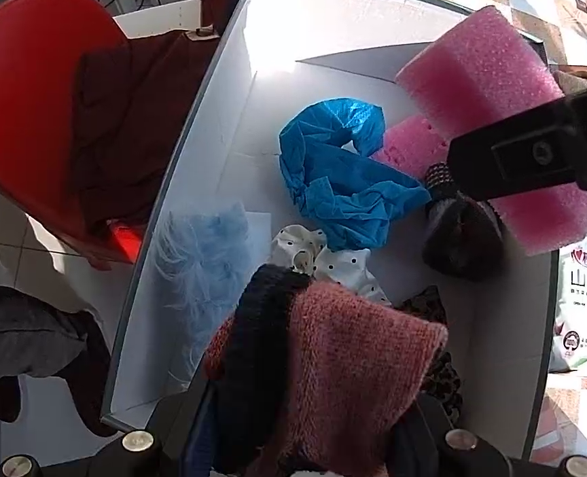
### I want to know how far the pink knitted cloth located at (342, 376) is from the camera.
Around 3.5 inches.

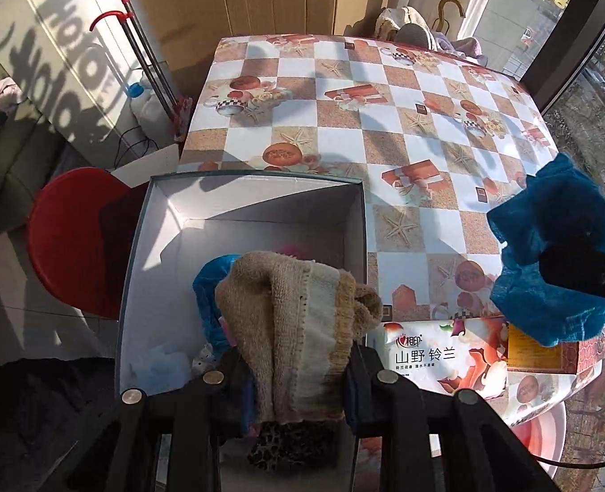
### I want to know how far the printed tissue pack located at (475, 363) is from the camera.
Around 8.4 inches.

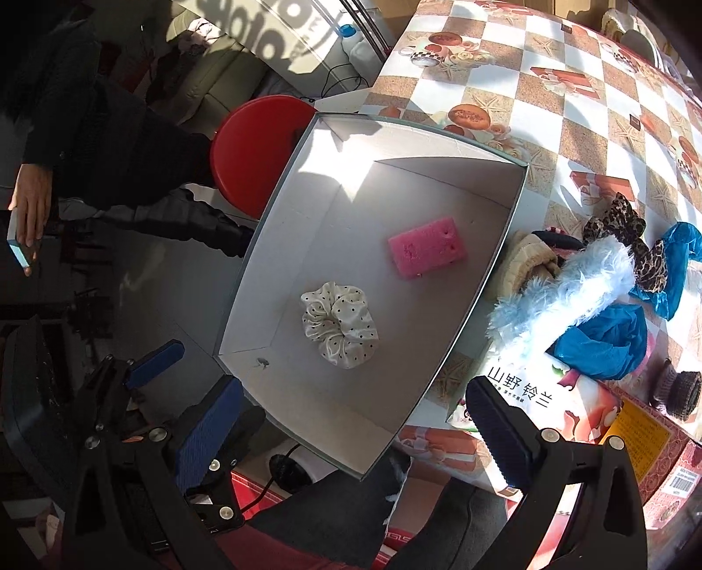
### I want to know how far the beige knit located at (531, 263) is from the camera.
Around 7.0 inches.

